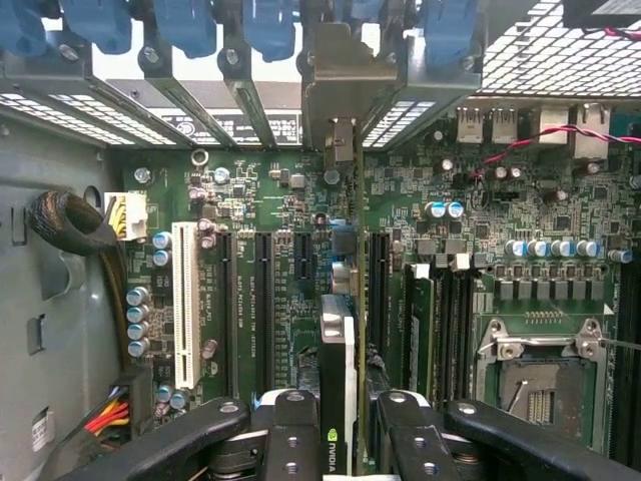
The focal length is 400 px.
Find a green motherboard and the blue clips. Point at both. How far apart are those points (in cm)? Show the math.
Green motherboard: pixel (251, 180), depth: about 21.1 cm
Blue clips: pixel (191, 24), depth: about 8.8 cm
Offset in the image plane: about 1.7 cm
Depth offset = 21.1 - 8.8 = 12.3 cm
Total distance = sqrt(offset in the image plane^2 + depth offset^2) = sqrt(1.7^2 + 12.3^2) = 12.4 cm
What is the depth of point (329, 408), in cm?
12.7
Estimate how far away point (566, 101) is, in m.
0.180
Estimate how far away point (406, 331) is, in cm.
21.7
